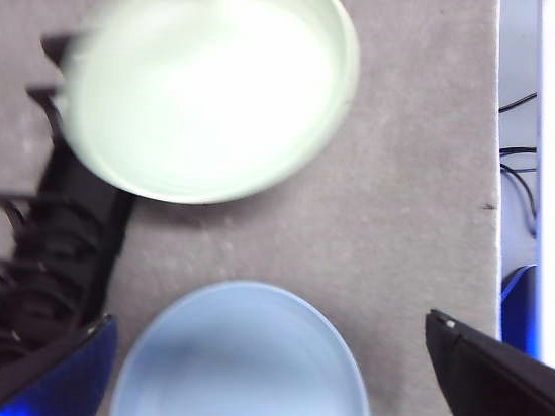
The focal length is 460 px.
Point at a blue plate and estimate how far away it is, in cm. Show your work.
Location: (239, 386)
Edges: (117, 379), (361, 379)
Span in the image = 361 - 117 = 244 px
Physical span ~ 19.5 cm
Depth = focal length * physical span / span in the image = 460 * 19.5 / 244 = 36.8 cm
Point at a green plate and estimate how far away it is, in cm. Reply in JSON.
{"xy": [205, 88], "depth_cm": 37.6}
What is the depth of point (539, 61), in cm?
39.5
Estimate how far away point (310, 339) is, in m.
0.350
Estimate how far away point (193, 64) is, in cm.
37.9
